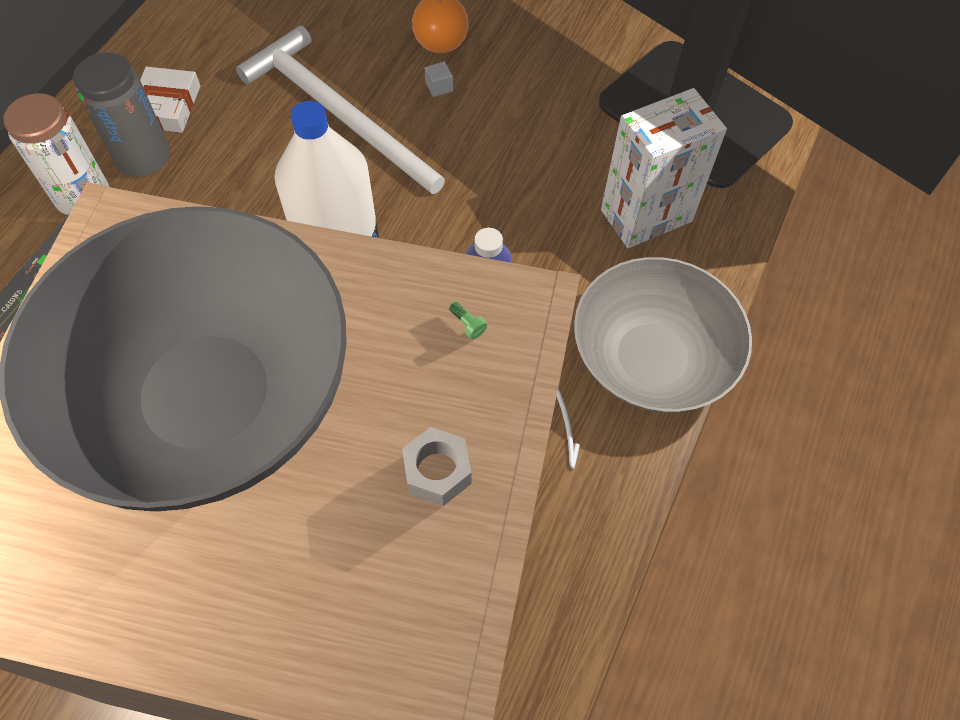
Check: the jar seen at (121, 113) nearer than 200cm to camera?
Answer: Yes.
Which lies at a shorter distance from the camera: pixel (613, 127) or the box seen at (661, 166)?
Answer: box seen at (661, 166)
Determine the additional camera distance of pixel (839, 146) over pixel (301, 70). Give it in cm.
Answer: 87.4
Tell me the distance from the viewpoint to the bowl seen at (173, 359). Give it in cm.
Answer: 57.5
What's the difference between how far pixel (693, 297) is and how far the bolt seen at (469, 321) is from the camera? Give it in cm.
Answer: 43.0
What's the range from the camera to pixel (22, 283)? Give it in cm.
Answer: 99.7
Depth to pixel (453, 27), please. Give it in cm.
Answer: 117.7
